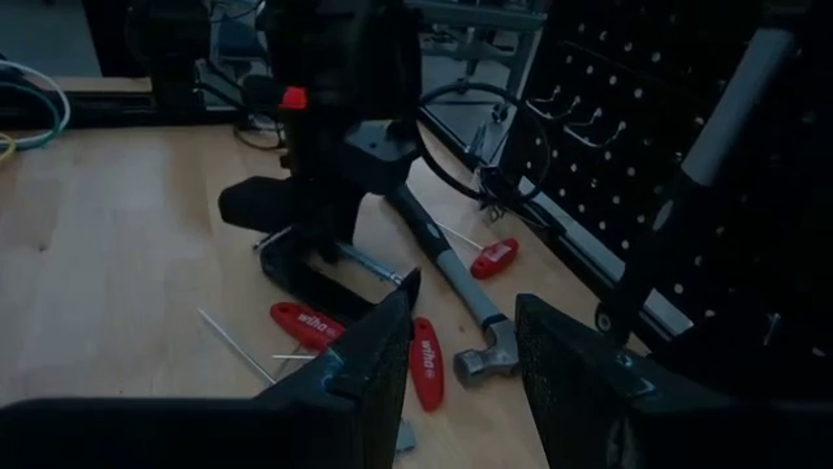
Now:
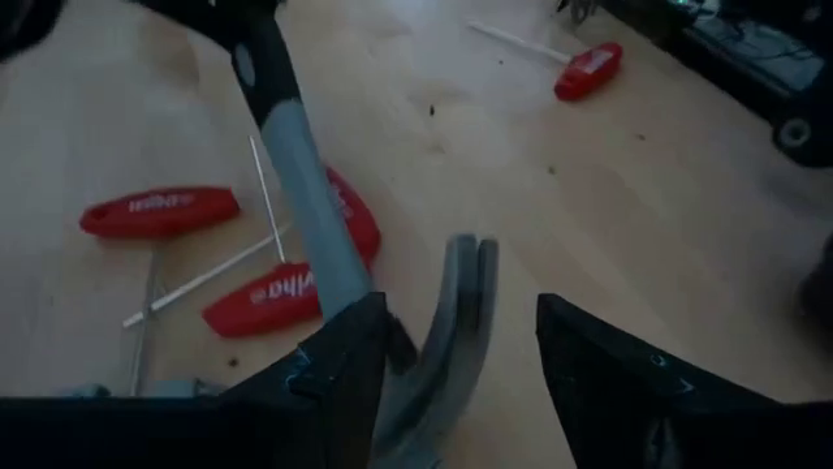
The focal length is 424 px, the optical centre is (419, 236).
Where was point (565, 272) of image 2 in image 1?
[462, 404]
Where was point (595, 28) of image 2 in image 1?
[503, 226]
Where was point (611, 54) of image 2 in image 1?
[509, 248]
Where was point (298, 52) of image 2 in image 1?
hidden
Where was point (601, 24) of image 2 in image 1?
[507, 223]
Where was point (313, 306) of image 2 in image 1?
hidden
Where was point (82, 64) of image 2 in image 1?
[121, 206]
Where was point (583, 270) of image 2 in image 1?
[474, 403]
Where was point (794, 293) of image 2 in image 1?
hidden
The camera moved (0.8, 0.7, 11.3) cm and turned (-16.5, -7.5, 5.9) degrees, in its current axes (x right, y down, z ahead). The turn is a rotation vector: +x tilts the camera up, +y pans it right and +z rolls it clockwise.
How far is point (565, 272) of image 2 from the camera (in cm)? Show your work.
In image 1: (462, 404)
Lens distortion: small
Without the rotation = (462, 404) rotated by (16.5, 7.5, -5.9) degrees = (525, 269)
Disparity in x = 525 − 565 = -40 px
Pixels from centre = 525 − 419 = 106 px
Depth = (focal length × move right − pixels from centre × move ahead) / disparity = (424 × 0.8 − 106 × 11.3) / (-40) = (339.2 − 1197.8) / (-40) = -858.6 / (-40) = 21.5 cm
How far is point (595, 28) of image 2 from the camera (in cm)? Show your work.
In image 1: (503, 226)
Lens distortion: small
Without the rotation = (503, 226) rotated by (16.5, 7.5, -5.9) degrees = (561, 84)
Disparity in y = 84 − 28 = 56 px
Pixels from centre = 84 − 236 = -152 px
Depth = (focal length × move down − pixels from centre × move ahead) / disparity = (424 × 0.7 − (-152) × 11.3) / 56 = (296.8 − (-1717.6)) / 56 = 2014.4 / 56 = 36.0 cm
